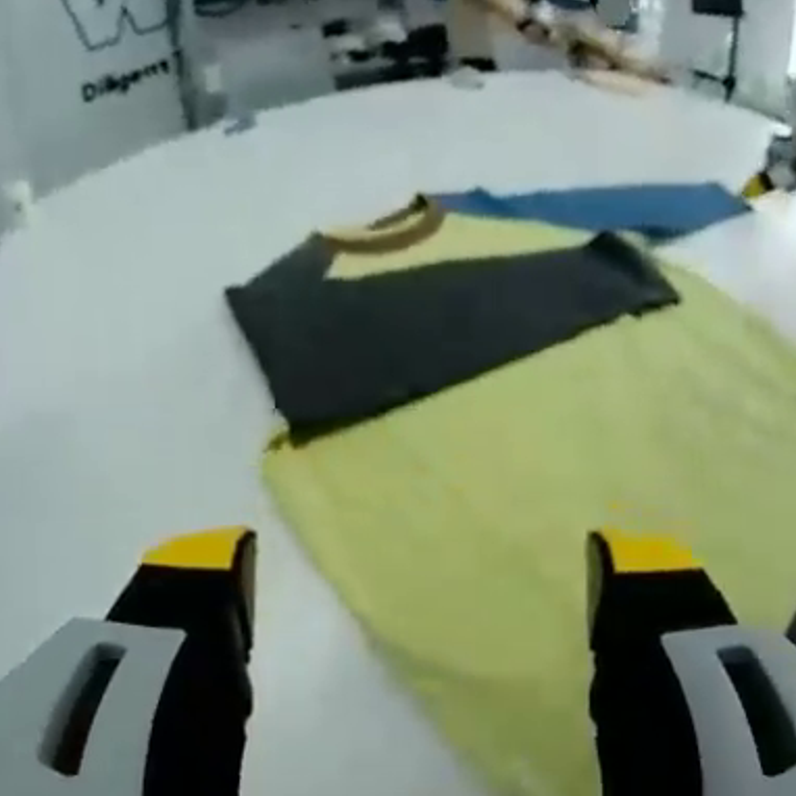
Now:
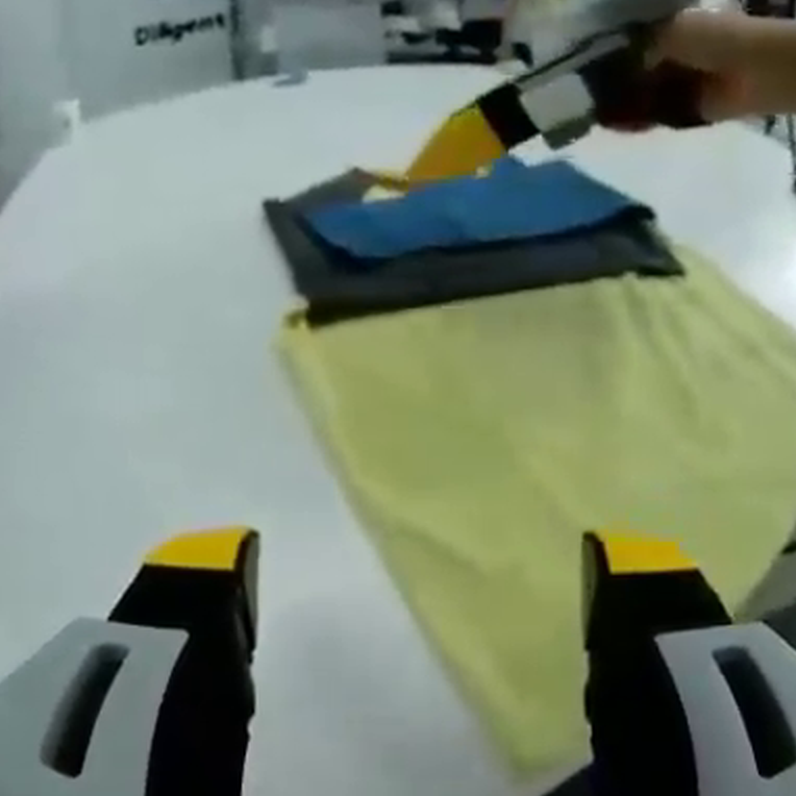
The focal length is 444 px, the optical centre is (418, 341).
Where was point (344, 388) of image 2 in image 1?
[342, 515]
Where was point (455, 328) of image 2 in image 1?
[447, 423]
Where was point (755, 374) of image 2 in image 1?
[764, 402]
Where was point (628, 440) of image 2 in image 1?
[642, 519]
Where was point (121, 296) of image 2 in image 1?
[97, 422]
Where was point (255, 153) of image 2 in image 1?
[210, 223]
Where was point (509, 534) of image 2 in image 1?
[531, 646]
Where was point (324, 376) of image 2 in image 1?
[318, 502]
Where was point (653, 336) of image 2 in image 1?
[656, 386]
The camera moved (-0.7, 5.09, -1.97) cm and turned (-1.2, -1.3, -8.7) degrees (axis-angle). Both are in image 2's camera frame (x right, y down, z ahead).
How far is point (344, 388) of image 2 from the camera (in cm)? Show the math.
Match in image 1: (342, 515)
Lens distortion: too large to triangulate
Depth by eye ≈ 22.9 cm
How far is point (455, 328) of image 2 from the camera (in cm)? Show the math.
Match in image 1: (447, 423)
Lens distortion: small
Without the rotation = (447, 423) rotated by (1.2, 1.3, 8.7) degrees = (445, 418)
Parallax in y = 418 - 328 = 90 px
Pixels from centre = 418 - 341 = 77 px
Depth = (focal length × move down - pixels from centre × move ahead) / parallax = (444 × 5.09 - 77 × (-1.97)) / 90 = (2259.96 - (-151.69)) / 90 = 2411.65 / 90 = 26.8 cm
